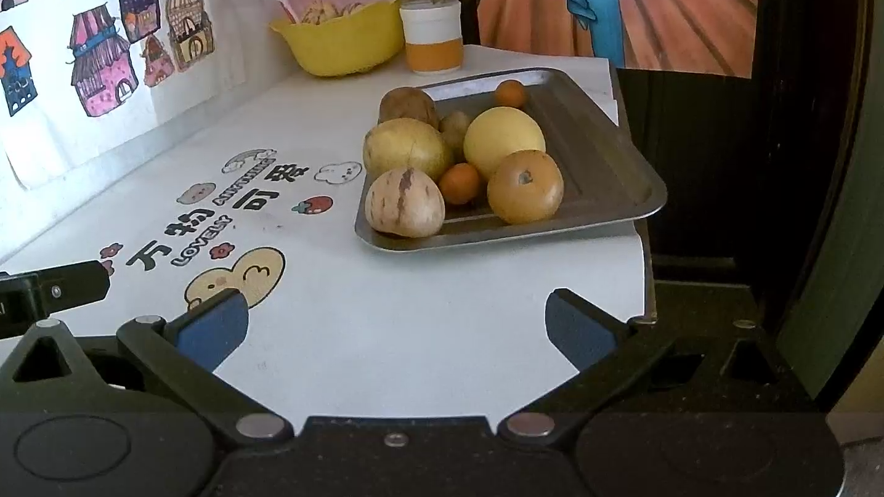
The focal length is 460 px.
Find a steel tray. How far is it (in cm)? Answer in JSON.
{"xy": [620, 183], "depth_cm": 29.0}
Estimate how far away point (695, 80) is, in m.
0.78
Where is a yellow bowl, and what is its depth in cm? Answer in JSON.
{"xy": [342, 44], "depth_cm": 59.7}
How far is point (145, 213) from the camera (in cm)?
36.6
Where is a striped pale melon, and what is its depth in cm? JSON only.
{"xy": [405, 202], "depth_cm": 26.1}
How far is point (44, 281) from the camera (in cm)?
14.5
